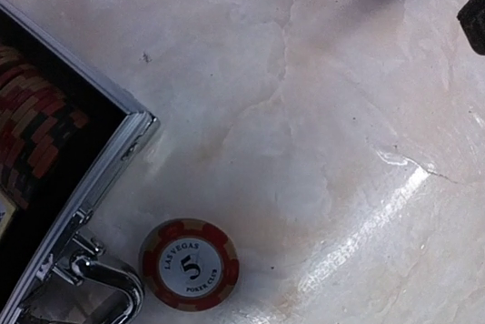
1. What's the actual width across the red-and-white poker chip near (189, 260)? Use a full sentence.
In reality, the red-and-white poker chip near (189, 260) is 0.040 metres wide.
